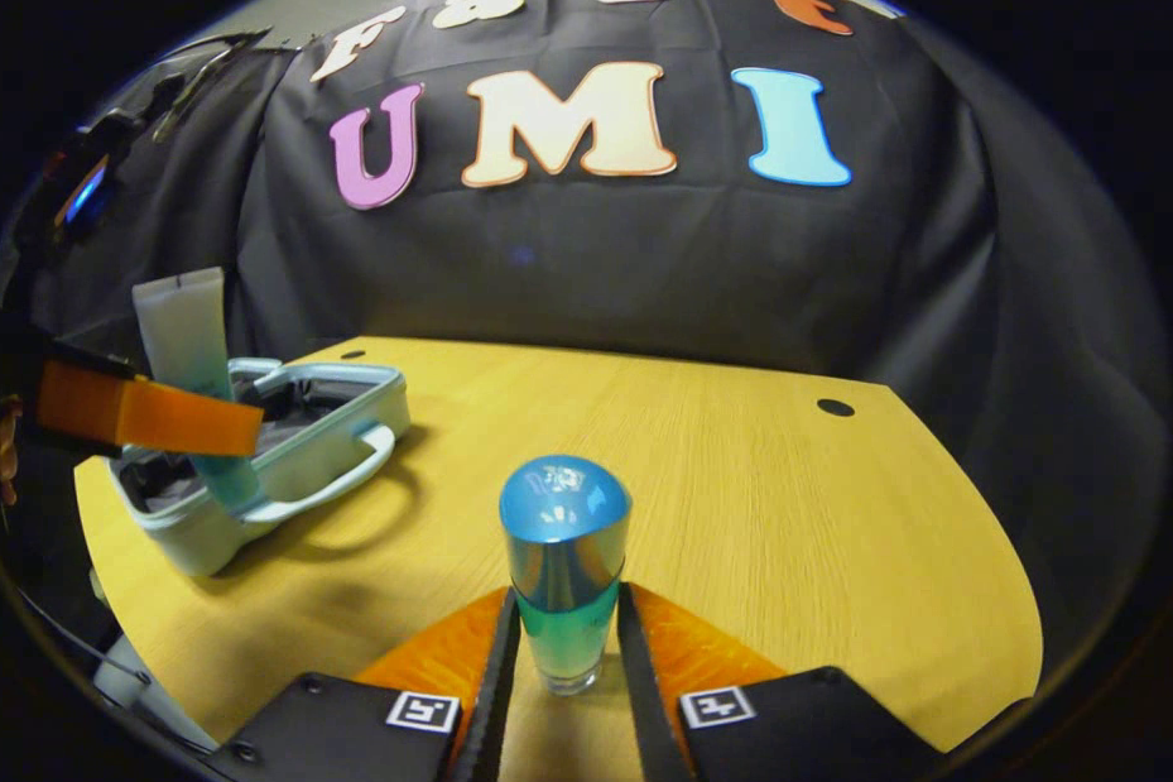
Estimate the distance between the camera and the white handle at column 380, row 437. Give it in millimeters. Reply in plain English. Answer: About 347 millimeters from the camera.
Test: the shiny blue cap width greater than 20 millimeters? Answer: yes
